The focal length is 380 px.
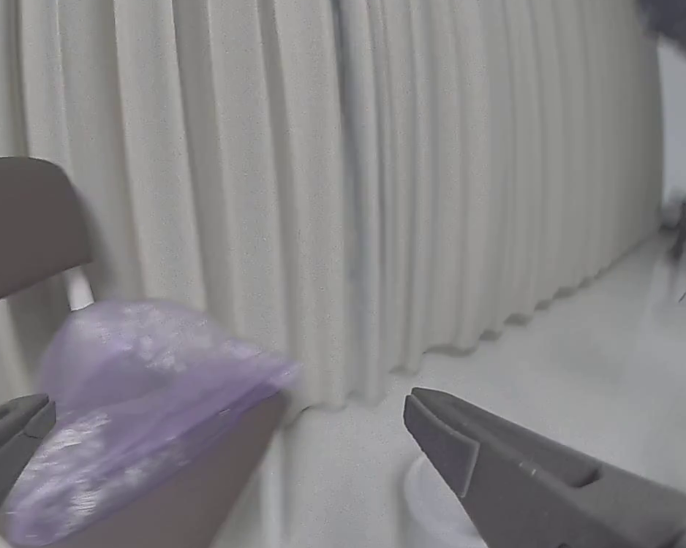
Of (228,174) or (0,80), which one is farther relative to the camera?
(228,174)

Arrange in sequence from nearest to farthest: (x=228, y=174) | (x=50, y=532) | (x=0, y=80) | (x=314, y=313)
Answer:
(x=50, y=532) → (x=0, y=80) → (x=228, y=174) → (x=314, y=313)

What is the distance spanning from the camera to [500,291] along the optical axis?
1464mm

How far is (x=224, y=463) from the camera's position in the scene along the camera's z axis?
406mm

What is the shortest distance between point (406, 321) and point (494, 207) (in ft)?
1.624

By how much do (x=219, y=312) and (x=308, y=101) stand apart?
54.8cm

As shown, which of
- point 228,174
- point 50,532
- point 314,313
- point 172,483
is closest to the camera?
point 50,532

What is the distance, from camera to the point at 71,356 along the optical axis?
14.77 inches

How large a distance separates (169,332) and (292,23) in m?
0.757

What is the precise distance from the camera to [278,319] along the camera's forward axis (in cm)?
92.8

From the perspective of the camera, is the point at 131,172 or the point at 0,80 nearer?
the point at 0,80

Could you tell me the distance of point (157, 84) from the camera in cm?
63.2

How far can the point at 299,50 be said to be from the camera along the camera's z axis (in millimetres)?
807

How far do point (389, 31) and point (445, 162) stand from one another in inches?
17.28

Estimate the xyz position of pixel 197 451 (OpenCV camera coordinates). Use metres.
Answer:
(-0.152, 0.208, 0.398)

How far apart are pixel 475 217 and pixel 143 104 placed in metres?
1.055

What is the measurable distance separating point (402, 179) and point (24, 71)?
0.985 metres

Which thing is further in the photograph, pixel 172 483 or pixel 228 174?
pixel 228 174

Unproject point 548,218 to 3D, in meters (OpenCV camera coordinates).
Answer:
(0.883, -0.204, 1.591)

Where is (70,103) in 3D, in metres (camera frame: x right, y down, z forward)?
(-0.496, -0.317, 0.535)

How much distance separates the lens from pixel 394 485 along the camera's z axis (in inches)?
35.50

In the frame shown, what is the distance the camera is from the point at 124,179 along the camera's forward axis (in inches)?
27.85

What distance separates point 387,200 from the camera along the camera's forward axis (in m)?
1.000
